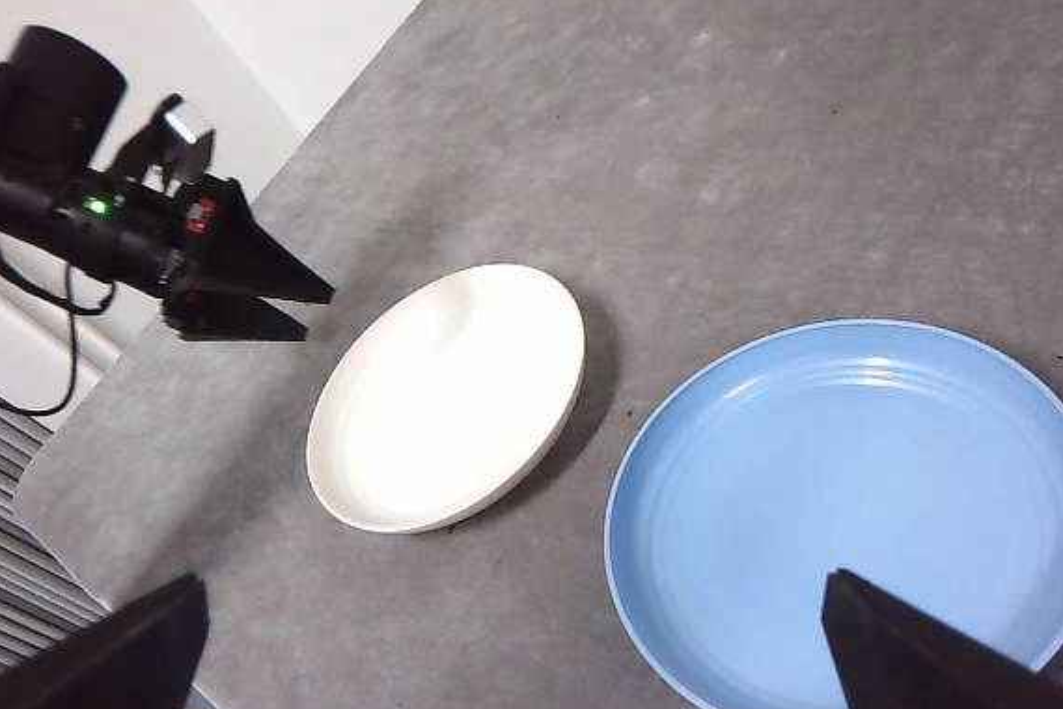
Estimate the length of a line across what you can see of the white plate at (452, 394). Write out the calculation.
Actual size ≈ 19.3 cm
Edges: (333, 514), (561, 286)
Size in the image = √((561 - 333)² + (514 - 286)²) = 322 px
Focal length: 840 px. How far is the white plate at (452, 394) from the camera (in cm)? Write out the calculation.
Depth = focal length · actual size / size in the image = 840 · 19.3 / 322 = 50.3 cm
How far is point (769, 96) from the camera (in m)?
0.569
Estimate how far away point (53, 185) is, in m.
0.440
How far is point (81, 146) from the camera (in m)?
0.450
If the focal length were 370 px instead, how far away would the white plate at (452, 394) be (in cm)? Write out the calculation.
Depth = focal length · actual size / size in the image = 370 · 19.3 / 322 = 22.2 cm
